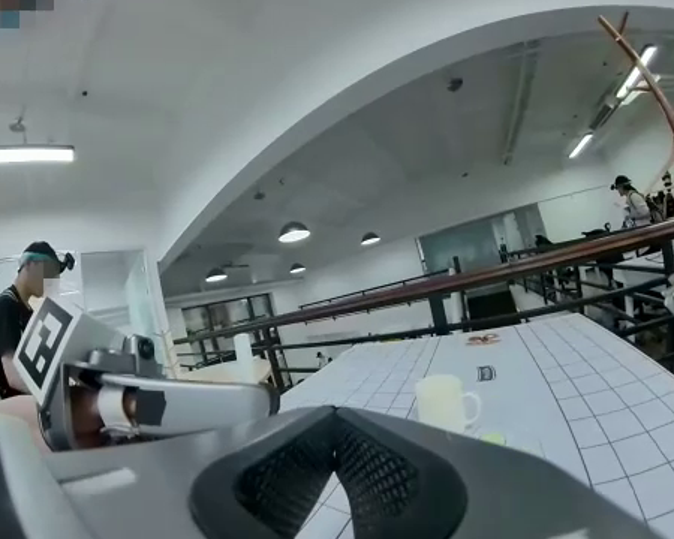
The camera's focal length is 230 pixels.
Query: If I drew a straight line from pixel (339, 244) to pixel (414, 217), how long would it be? In meters, please. Tell me briefly.
Result: The real-world distance between pixel (339, 244) and pixel (414, 217) is approximately 1.57 m.
Query: Distance from camera to pixel (414, 217): does it exceed 9.8 m? (yes/no)
Result: no
Query: Depth check: which is nearer the camera, pixel (429, 268) or pixel (155, 156)? Tell me briefly.
Result: From the camera's viewpoint, the closer of pixel (429, 268) and pixel (155, 156) is pixel (155, 156).
